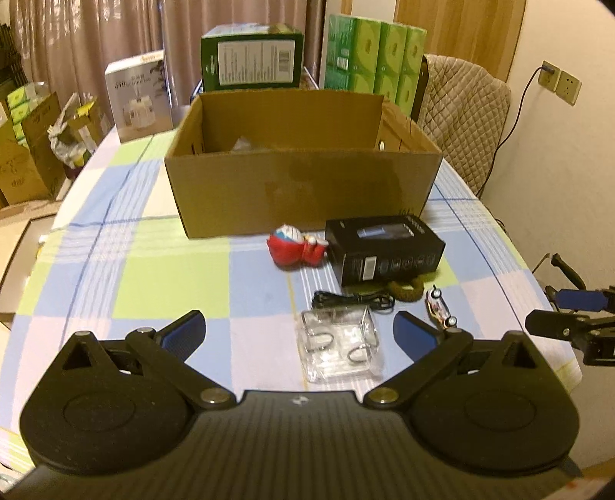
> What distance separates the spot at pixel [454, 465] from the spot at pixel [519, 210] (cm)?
108.7 centimetres
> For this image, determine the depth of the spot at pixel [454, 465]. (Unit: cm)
3.5 centimetres
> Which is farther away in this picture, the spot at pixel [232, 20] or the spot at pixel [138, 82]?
The spot at pixel [232, 20]
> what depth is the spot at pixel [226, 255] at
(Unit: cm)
35.5 centimetres
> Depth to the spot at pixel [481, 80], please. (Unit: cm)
67.1 centimetres
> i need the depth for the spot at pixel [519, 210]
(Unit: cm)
80.3 centimetres
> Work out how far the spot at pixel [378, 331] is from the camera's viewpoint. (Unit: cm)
29.3 centimetres
